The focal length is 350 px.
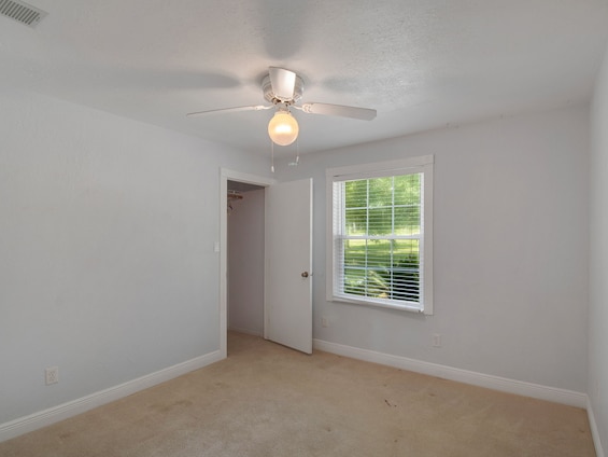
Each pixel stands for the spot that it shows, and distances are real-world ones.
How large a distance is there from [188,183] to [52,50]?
170 centimetres

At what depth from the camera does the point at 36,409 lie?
245 centimetres

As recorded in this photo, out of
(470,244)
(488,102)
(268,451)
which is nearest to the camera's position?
(268,451)

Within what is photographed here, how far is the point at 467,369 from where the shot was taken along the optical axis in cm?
315

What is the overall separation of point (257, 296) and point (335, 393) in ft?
6.96

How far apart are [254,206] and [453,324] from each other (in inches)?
117

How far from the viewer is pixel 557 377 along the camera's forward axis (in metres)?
2.75

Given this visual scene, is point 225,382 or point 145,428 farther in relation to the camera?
point 225,382

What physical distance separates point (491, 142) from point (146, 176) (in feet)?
10.2

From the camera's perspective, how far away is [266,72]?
7.01ft

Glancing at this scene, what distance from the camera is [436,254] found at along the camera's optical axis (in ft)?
11.0

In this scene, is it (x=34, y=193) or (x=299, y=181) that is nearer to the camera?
(x=34, y=193)

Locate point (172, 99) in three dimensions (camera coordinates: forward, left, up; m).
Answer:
(2.60, 0.98, 0.96)

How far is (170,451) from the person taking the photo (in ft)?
7.13

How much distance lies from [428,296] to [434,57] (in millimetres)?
2209

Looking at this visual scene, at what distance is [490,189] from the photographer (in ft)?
10.1

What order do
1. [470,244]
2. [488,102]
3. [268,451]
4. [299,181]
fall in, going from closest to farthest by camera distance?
[268,451] → [488,102] → [470,244] → [299,181]

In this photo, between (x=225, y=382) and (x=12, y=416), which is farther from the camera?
(x=225, y=382)

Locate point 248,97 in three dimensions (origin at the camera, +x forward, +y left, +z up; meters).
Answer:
(2.53, 0.41, 0.95)

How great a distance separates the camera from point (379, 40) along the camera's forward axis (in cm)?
180

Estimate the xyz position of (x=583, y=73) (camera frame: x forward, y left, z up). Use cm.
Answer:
(216, -176, 97)

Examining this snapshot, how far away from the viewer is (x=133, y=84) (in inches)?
92.6

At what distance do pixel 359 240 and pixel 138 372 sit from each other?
2.52 m
